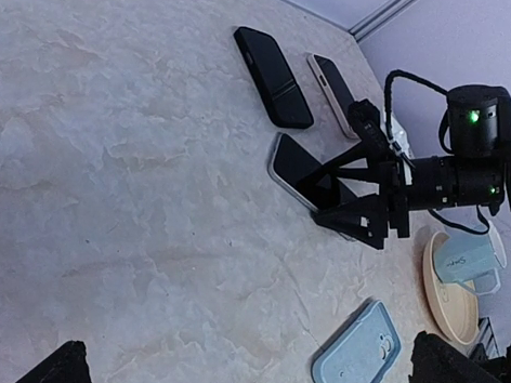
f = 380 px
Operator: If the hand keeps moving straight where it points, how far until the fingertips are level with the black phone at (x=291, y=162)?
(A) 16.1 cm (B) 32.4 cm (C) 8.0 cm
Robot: B
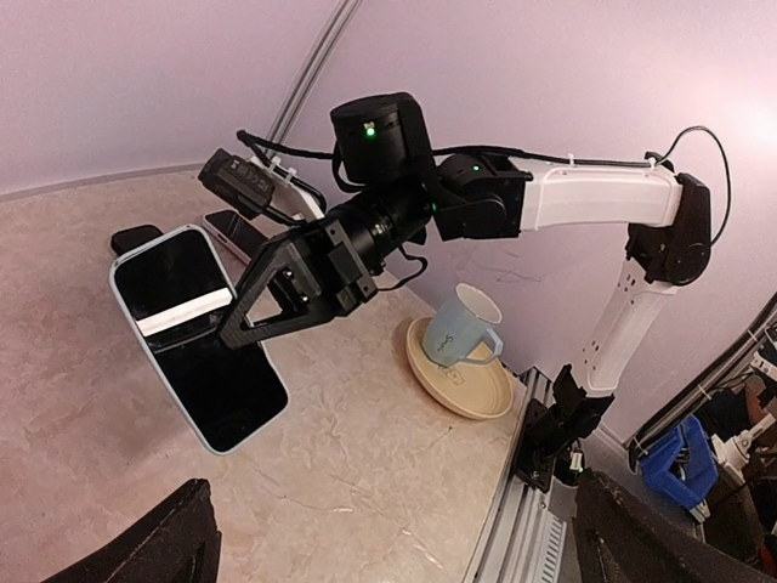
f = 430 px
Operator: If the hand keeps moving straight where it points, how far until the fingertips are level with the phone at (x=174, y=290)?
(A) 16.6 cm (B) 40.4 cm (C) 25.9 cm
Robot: A
